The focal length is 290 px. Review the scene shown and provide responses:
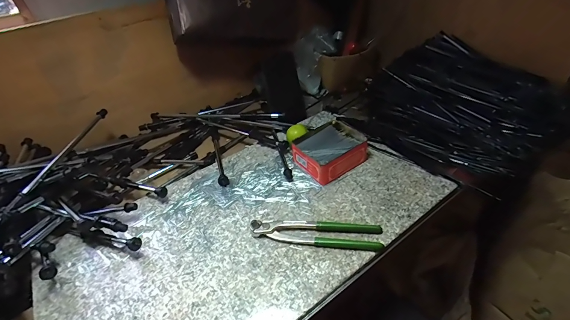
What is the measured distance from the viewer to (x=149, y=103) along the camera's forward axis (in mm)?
721

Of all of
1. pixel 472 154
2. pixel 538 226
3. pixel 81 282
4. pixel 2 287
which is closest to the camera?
pixel 2 287

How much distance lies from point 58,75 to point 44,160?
0.18 metres

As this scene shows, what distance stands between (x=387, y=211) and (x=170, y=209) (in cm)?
37.9

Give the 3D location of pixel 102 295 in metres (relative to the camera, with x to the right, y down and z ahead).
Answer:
(-0.258, 0.192, 0.413)

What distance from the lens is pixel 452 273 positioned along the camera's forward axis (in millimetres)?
851

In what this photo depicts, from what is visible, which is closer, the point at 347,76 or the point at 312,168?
the point at 312,168

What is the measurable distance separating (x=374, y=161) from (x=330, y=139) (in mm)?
106

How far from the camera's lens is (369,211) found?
48.8 cm

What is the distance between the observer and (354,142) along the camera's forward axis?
591 millimetres

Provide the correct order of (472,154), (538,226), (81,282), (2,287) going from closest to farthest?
(2,287) → (81,282) → (472,154) → (538,226)

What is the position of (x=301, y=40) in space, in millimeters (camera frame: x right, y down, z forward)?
(44, -318, 778)

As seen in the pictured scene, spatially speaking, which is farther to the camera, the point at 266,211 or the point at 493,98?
the point at 493,98

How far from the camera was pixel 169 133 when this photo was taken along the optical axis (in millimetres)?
759

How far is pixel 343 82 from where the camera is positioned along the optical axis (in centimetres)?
84.1

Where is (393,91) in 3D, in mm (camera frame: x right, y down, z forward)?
(252, -159, 676)

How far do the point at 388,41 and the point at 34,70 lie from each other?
0.88m

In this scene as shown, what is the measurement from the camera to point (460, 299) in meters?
0.84

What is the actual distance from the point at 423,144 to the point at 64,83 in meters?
0.76

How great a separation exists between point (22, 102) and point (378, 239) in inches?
28.61

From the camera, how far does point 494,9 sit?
64.7 centimetres

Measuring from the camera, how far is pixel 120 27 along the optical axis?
620mm

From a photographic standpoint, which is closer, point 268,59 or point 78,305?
point 78,305
